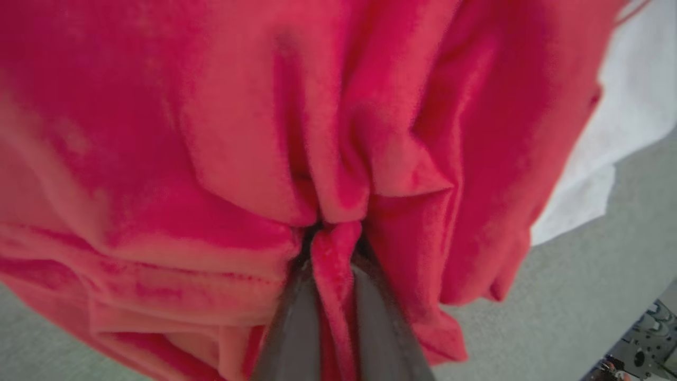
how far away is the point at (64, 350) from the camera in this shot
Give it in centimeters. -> roughly 9.0 centimeters
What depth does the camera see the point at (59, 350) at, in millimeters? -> roughly 89 millimeters
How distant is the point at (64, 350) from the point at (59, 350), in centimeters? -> roughly 0.2 centimeters
